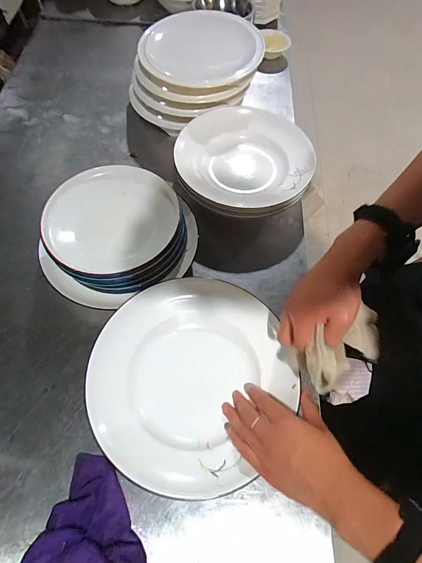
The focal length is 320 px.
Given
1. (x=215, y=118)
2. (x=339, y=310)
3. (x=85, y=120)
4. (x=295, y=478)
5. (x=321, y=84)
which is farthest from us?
(x=321, y=84)

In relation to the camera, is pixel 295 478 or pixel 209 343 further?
pixel 209 343

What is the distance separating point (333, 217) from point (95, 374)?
4.817 ft

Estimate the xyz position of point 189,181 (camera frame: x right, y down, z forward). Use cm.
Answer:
(-4.4, -20.3, 64.7)

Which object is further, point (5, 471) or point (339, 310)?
point (5, 471)

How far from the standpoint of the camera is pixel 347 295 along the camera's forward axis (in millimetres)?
392

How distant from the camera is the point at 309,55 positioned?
138.6cm

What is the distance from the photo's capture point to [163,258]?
1.826 feet

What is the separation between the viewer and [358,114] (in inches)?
68.11

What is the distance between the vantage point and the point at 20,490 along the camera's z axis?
474 millimetres

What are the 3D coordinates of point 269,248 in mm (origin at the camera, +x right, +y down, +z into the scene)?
(137, -78, 750)

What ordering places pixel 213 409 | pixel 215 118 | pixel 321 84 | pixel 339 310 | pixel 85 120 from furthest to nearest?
1. pixel 321 84
2. pixel 85 120
3. pixel 215 118
4. pixel 213 409
5. pixel 339 310

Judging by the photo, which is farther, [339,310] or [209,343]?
[209,343]

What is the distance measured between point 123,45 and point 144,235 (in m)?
0.845

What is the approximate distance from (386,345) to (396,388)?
6.7 cm

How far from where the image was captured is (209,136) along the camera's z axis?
73.7 cm

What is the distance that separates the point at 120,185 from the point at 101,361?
1.072 ft

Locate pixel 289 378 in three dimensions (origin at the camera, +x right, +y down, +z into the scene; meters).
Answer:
(0.114, 0.140, 0.462)

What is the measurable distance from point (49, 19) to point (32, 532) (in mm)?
1416

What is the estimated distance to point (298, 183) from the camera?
67.3 cm

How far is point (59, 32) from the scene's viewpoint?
995mm

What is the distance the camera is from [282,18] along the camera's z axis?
3.570 ft

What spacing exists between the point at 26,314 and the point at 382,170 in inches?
66.57
